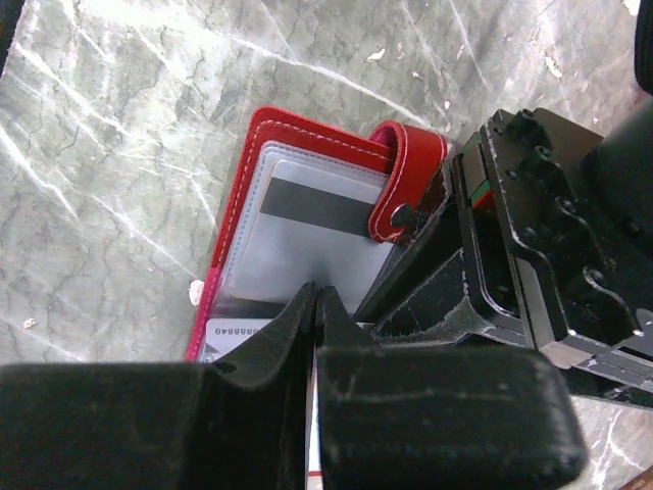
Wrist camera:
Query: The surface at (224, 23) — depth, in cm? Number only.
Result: 11.4
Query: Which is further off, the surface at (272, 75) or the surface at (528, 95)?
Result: surface at (528, 95)
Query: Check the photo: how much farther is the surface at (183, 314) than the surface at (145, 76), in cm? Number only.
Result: 3.4
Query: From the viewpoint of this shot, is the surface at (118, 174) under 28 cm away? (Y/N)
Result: Y.
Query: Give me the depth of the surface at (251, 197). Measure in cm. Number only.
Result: 13.0
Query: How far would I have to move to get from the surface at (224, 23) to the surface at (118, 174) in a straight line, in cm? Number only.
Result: 5.4
